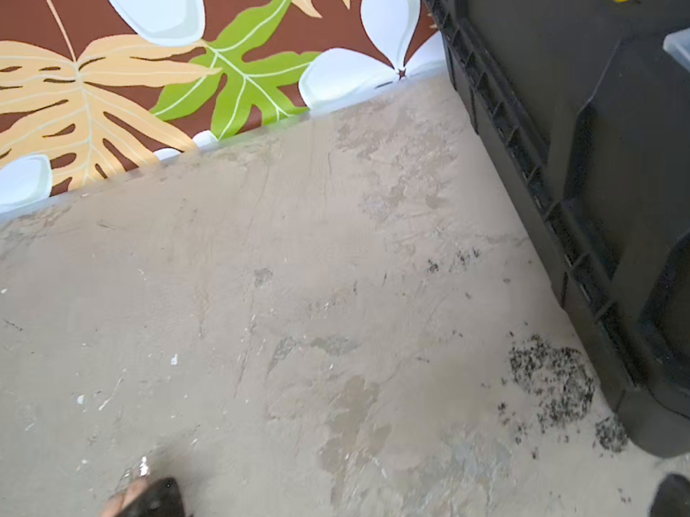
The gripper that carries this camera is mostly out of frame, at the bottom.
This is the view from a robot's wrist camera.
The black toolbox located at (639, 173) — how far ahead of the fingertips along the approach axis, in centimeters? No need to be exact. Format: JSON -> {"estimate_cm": 11}
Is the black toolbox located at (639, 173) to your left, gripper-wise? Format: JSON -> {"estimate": false}
